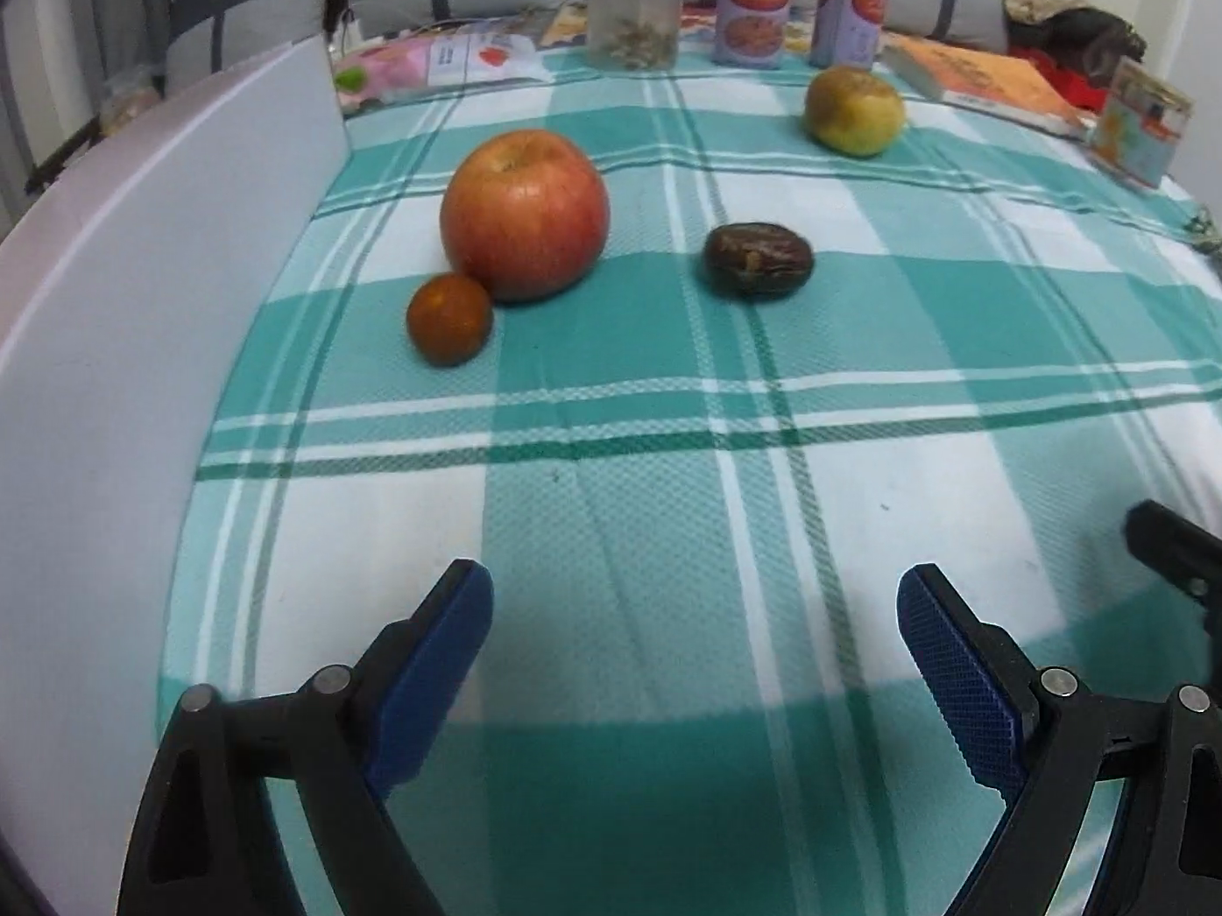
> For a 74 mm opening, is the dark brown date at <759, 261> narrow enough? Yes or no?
Yes.
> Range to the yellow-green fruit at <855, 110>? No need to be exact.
27 cm.
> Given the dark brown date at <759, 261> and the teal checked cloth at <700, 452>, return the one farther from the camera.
The dark brown date, I'd say.
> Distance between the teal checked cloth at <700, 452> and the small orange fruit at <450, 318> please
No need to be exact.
About 9 cm.
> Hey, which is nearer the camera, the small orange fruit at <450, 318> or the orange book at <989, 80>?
I'd say the small orange fruit.
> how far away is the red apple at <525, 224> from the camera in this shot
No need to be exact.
Close to 17 cm.
